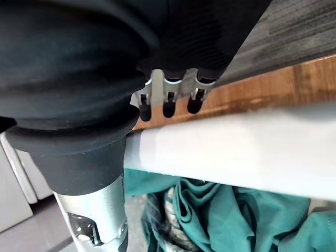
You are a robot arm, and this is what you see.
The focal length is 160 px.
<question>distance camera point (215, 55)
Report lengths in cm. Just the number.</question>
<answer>7.9</answer>
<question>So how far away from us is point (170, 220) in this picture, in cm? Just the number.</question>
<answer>19.6</answer>
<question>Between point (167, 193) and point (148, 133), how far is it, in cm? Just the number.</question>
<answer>13.2</answer>
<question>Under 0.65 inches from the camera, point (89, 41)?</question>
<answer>Nope</answer>
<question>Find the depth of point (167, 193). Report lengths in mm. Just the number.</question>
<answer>203</answer>
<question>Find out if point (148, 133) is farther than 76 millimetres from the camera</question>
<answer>Yep</answer>
